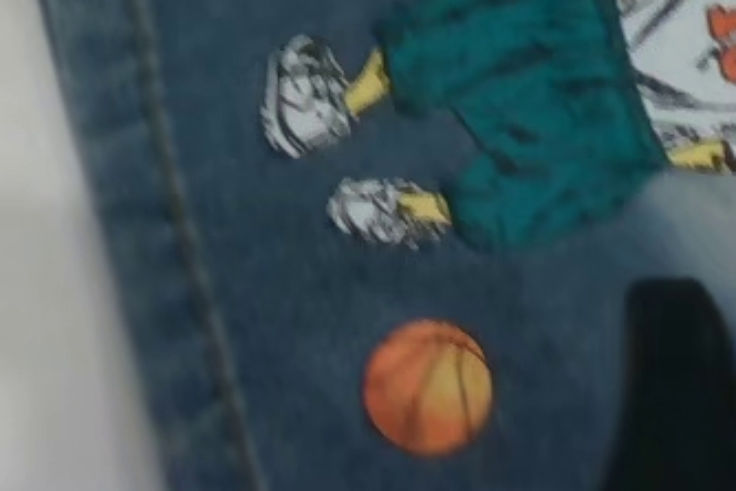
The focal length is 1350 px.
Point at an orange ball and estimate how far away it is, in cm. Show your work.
Location: (428, 386)
Opposite edges: (428, 320), (428, 454)
Apparent size = 454 - 320 = 134 px
Physical size ≈ 2.5 cm
Depth = focal length × physical size / apparent size = 1350 × 2.5 / 134 = 25.2 cm
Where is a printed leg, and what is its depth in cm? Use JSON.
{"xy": [624, 73], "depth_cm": 28.2}
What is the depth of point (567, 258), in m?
0.27
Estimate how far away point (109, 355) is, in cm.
25.5
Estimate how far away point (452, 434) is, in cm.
26.1
